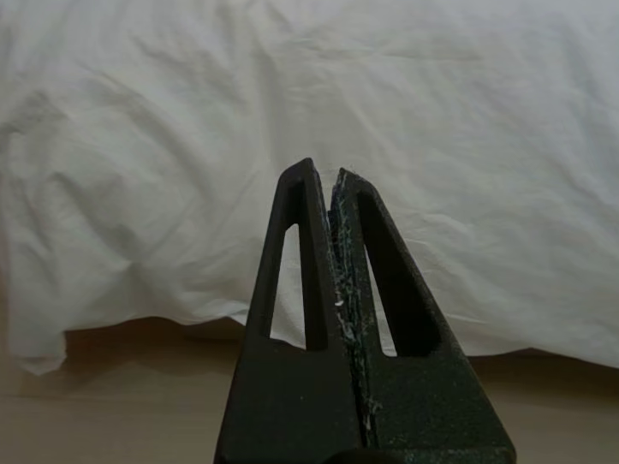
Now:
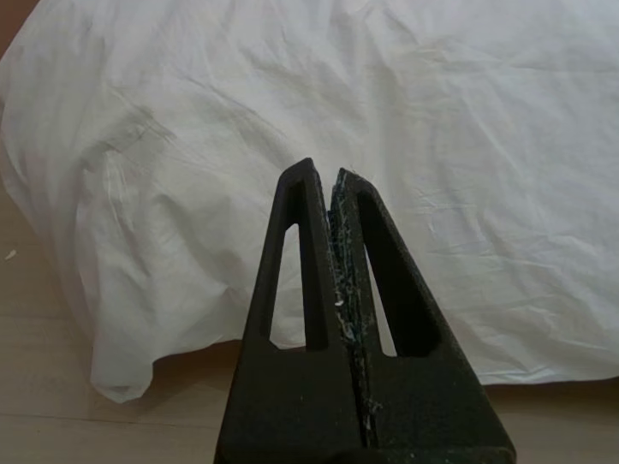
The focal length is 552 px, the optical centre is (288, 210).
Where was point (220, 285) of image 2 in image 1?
[124, 261]
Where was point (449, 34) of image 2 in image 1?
[324, 24]
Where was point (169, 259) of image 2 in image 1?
[69, 234]
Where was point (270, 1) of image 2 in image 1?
out of view
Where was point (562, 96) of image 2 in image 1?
[429, 82]
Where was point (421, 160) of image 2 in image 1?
[302, 142]
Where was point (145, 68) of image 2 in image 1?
[45, 55]
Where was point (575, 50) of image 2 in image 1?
[441, 40]
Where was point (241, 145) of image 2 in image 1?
[131, 127]
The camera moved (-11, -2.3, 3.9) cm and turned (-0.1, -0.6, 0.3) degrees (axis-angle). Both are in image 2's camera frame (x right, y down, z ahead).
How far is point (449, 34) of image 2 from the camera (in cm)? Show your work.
Same point in image 1: (324, 24)
Lens distortion: small
Without the rotation = (324, 24) rotated by (0.1, 0.6, -0.3) degrees = (329, 23)
Shift in x = 329 − 449 = -120 px
Pixels from centre = 329 − 288 = 41 px
Depth = (focal length × move right − pixels from centre × move ahead) ÷ shift = (552 × (-11) − 41 × 3.9) ÷ (-120) = (-6072 − 159.9) ÷ (-120) = -6231.9 ÷ (-120) = 51.9 cm
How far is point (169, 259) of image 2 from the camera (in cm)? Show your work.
Same point in image 1: (69, 234)
Lens distortion: small
Without the rotation = (69, 234) rotated by (0.1, 0.6, -0.3) degrees = (76, 234)
Shift in x = 76 − 169 = -93 px
Pixels from centre = 76 − 288 = -212 px
Depth = (focal length × move right − pixels from centre × move ahead) ÷ shift = (552 × (-11) − (-212) × 3.9) ÷ (-93) = (-6072 − (-826.8)) ÷ (-93) = -5245.2 ÷ (-93) = 56.4 cm
